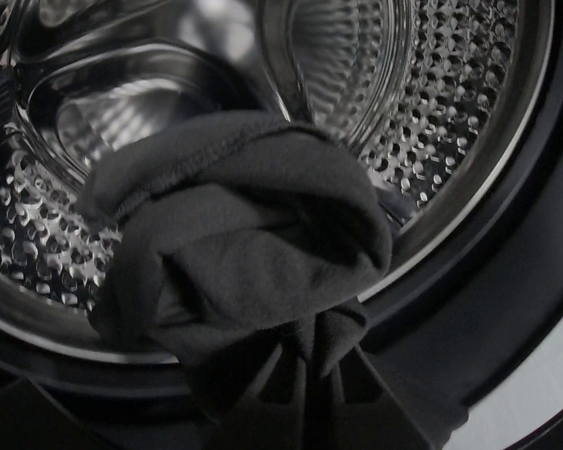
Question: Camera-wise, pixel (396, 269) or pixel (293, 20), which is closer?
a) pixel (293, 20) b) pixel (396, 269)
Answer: b)

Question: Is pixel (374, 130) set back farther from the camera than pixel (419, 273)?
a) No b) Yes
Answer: b)

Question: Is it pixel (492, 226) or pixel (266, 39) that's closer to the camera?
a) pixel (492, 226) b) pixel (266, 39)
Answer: a)

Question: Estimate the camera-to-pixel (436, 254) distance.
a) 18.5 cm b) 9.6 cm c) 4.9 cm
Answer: b)

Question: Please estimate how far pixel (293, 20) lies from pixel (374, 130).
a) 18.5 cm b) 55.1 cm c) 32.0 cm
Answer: a)

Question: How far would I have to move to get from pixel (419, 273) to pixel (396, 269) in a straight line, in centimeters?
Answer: 1.3 cm

